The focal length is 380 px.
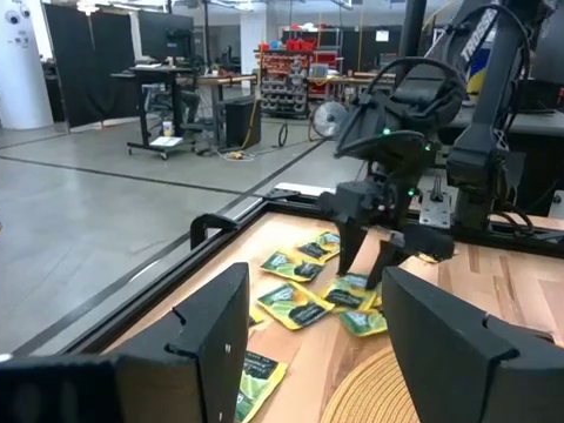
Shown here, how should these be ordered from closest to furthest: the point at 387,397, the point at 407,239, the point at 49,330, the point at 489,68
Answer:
the point at 387,397 → the point at 407,239 → the point at 489,68 → the point at 49,330

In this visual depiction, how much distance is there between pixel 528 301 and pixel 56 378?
0.558 metres

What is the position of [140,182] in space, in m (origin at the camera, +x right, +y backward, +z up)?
(-1.334, -3.603, 0.271)

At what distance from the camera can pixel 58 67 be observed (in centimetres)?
516.7

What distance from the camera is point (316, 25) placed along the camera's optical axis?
17.284 ft

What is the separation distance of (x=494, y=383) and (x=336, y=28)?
581.7 centimetres

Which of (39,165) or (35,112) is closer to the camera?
(39,165)

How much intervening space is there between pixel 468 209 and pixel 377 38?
5417 mm

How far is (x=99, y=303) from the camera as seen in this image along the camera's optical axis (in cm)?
188.2

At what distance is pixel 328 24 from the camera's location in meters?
5.338

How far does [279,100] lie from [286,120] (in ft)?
1.090

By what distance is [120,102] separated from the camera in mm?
5701

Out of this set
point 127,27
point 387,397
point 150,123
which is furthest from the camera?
point 127,27

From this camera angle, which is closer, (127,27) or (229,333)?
(229,333)

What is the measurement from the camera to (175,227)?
2728 millimetres

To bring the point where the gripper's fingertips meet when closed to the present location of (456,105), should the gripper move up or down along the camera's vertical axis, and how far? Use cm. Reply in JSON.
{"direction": "up", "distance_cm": 14.3}

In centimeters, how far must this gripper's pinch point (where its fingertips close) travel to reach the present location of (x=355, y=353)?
31.2

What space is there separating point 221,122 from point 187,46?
0.911 m

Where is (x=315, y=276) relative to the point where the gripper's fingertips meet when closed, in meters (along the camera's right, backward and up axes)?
(0.035, -0.414, -0.070)

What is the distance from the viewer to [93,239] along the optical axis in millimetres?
2545

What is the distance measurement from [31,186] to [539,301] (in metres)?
4.039

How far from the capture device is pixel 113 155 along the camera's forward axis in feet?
14.701

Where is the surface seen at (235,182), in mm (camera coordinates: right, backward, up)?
(-438, -3621, 272)

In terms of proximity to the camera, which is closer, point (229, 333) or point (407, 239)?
point (229, 333)

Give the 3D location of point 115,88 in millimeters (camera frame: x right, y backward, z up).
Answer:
(-2440, -5608, 1803)

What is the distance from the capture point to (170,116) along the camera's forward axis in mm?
4746

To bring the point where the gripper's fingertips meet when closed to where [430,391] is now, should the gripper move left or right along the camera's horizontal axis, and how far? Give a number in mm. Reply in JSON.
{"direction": "right", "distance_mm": 20}
